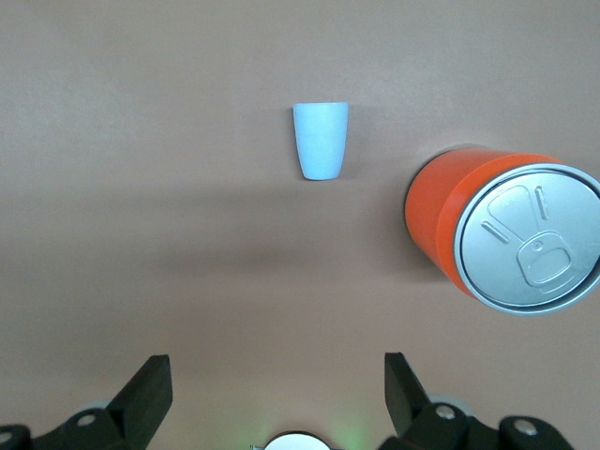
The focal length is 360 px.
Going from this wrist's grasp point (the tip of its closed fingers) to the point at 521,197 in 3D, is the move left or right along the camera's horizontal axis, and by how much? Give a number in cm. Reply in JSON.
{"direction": "right", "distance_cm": 23.2}

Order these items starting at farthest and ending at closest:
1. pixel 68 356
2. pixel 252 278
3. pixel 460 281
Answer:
pixel 68 356
pixel 252 278
pixel 460 281

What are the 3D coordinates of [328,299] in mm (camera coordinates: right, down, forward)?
(45, 125, 624)

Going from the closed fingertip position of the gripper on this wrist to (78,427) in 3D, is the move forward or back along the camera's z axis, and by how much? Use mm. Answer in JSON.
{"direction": "back", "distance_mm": 63}

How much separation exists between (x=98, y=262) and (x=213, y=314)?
0.22m

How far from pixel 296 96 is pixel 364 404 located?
0.56 metres

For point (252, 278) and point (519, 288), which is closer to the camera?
point (519, 288)

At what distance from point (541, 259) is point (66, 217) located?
0.70 metres

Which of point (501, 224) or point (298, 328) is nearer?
point (501, 224)

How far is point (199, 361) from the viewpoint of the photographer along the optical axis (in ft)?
2.20

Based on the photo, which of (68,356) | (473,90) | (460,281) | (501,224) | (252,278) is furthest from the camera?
(68,356)

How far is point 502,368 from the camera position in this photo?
634mm

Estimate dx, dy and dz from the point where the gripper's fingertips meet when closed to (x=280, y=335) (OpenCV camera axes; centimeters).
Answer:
(-2.8, 13.4, 48.2)

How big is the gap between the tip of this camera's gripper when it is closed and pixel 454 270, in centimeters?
29.7

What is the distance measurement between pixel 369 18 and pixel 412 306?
0.46 metres

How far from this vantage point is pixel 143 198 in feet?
1.97

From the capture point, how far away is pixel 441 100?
1.755 feet

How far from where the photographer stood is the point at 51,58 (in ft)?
1.82

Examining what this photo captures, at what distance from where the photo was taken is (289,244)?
60.4 cm

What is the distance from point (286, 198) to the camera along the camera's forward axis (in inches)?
23.06

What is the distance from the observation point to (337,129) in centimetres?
49.5

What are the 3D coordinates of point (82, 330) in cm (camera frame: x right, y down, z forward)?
(-41.0, 19.4, 67.0)

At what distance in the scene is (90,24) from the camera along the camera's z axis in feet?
1.77

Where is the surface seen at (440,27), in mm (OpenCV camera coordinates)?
(196, -283, 512)

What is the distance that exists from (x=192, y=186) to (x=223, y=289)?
0.605 ft

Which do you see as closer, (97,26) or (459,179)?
(459,179)

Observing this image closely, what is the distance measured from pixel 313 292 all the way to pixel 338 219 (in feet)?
0.44
